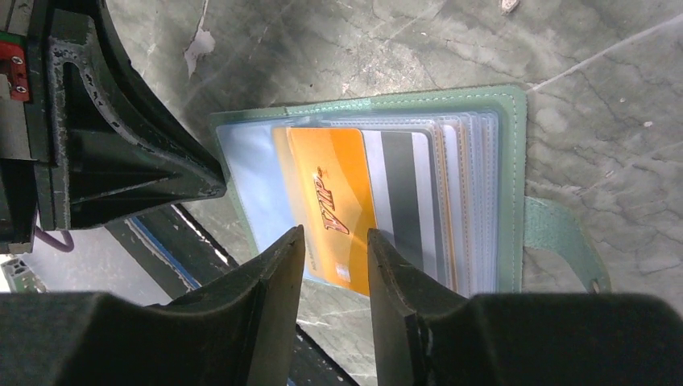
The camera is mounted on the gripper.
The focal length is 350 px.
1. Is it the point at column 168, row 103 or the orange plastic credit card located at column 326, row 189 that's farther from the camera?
point at column 168, row 103
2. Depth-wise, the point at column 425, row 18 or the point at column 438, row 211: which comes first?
point at column 425, row 18
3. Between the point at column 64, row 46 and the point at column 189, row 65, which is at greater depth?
point at column 189, row 65
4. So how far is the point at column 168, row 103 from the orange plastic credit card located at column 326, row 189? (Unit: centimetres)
12.3
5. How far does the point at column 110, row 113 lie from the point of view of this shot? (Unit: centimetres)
12.3
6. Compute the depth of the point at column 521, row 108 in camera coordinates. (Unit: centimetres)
12.0
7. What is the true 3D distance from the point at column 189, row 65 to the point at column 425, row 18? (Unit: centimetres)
13.6
